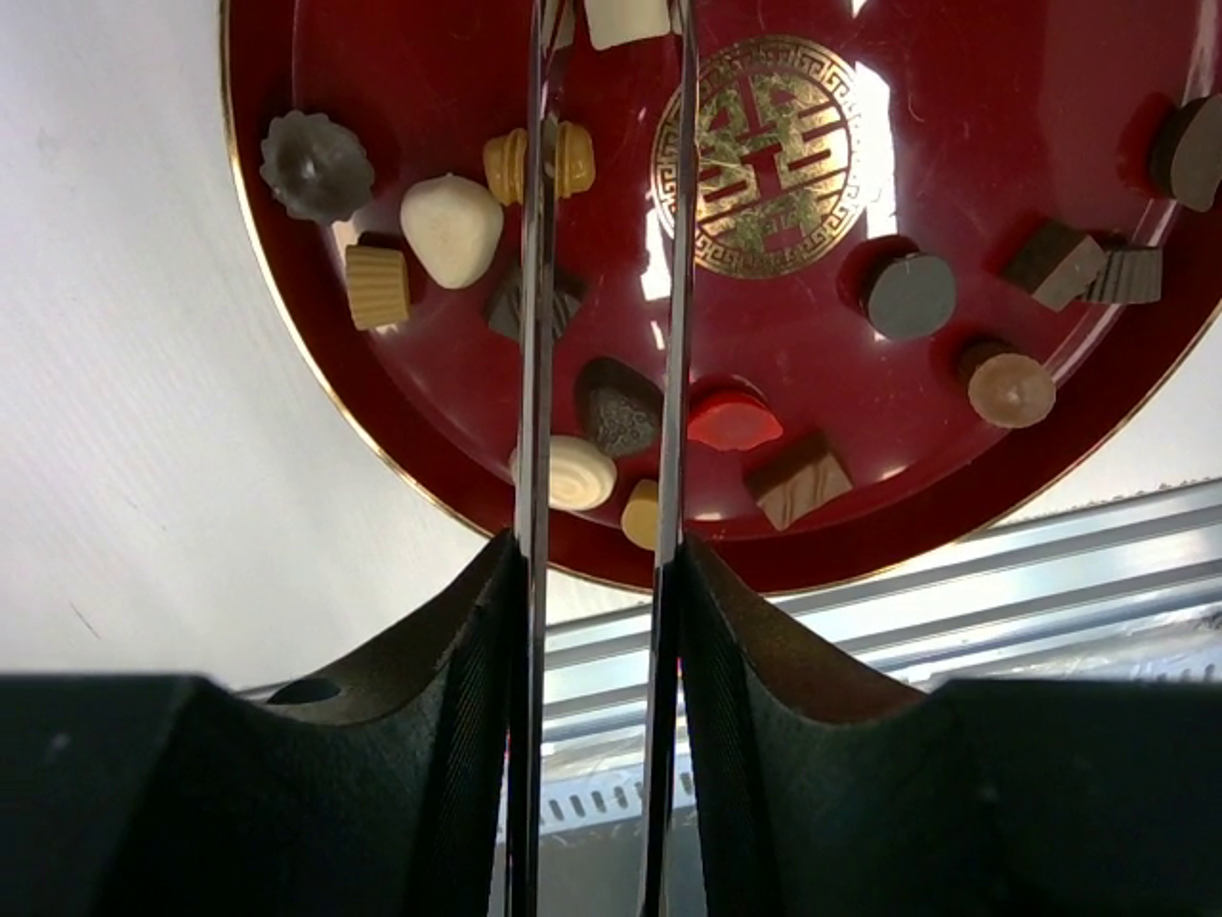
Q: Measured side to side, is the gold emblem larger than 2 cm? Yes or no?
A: yes
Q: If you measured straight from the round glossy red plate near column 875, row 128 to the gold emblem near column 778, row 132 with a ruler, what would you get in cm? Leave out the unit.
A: 3.0
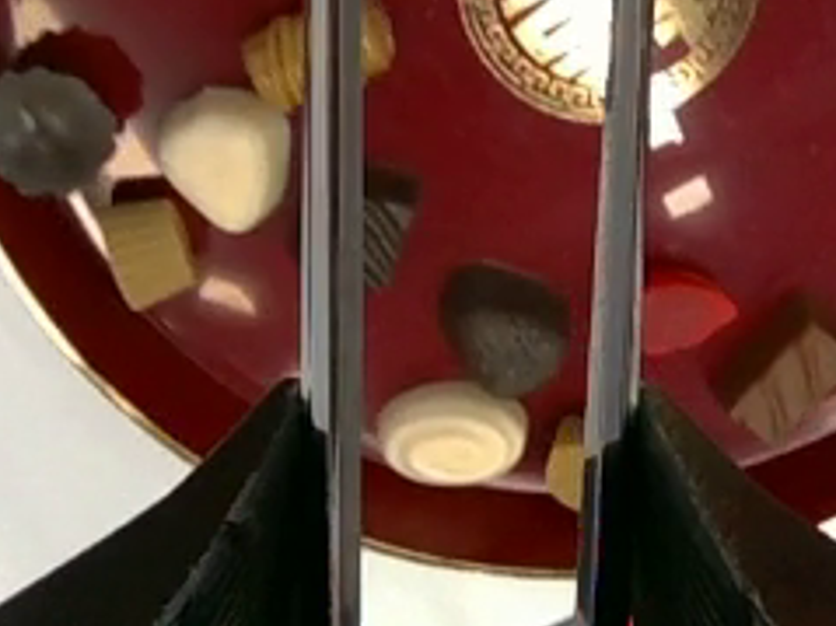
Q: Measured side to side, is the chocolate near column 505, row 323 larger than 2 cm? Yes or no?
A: yes
